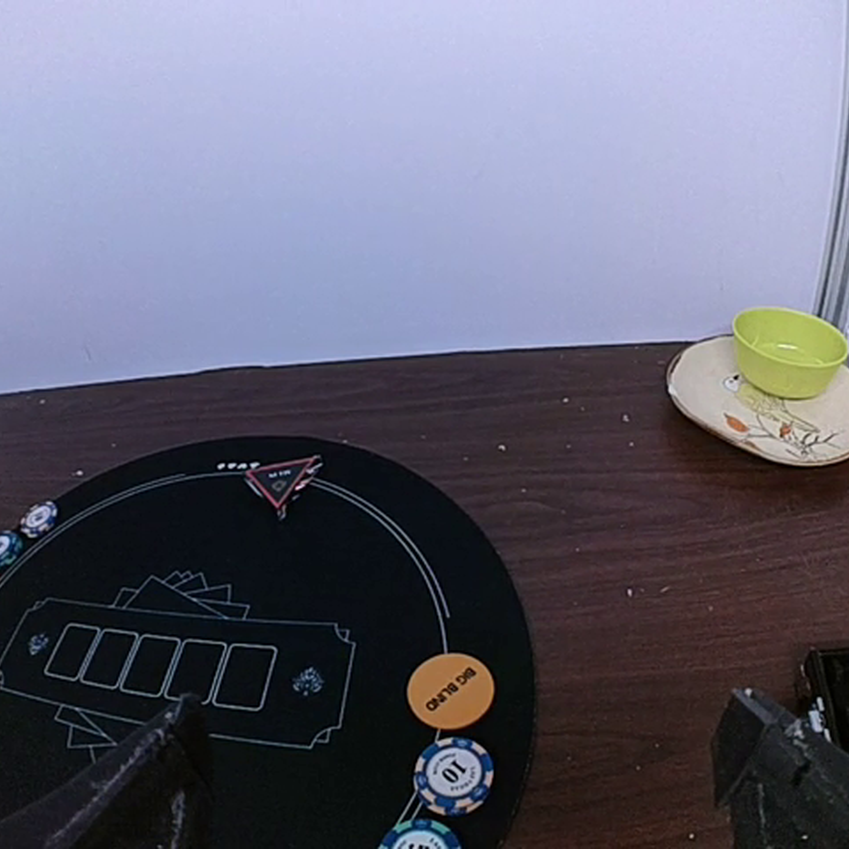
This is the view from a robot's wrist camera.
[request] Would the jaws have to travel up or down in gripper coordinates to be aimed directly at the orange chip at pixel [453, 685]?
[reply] down
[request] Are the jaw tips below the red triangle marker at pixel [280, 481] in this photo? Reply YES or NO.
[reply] YES
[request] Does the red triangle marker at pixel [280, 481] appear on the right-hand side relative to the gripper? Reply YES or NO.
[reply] NO
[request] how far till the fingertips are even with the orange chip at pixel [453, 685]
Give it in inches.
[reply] 6.6 in
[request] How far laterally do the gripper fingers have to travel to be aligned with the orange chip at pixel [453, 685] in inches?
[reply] 0.2 in to the left
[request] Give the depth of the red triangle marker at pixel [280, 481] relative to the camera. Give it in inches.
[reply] 18.6 in
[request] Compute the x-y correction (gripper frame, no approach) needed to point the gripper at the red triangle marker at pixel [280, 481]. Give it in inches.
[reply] 5.9 in to the left, 5.9 in down
